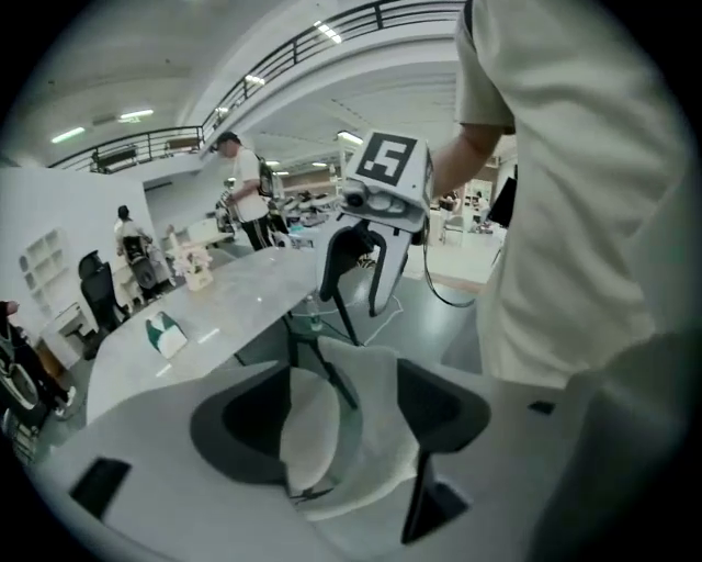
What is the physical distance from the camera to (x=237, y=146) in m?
1.215

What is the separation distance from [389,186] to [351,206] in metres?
0.053

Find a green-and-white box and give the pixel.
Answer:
[166, 335]

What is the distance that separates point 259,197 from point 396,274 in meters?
1.854

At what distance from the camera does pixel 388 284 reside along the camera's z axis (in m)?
0.161

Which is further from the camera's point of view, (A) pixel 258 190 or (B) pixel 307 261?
(A) pixel 258 190

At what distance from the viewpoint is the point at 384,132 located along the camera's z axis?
144mm

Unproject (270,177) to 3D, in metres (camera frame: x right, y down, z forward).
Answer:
(-0.832, -1.078, 1.477)

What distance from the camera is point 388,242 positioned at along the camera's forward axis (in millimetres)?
171

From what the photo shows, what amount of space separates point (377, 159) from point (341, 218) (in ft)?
0.259

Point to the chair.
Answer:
(362, 445)

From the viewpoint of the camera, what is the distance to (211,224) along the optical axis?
64.88 inches

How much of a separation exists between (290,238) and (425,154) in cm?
273.3

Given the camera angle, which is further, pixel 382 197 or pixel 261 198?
pixel 261 198

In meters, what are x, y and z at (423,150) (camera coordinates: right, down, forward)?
(0.072, -0.125, 0.129)

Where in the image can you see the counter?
(219, 313)

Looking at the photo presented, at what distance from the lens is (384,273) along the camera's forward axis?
16.5 centimetres

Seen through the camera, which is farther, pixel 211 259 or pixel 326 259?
pixel 211 259

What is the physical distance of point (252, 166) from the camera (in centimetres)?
128.7

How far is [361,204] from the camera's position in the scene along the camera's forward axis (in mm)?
181
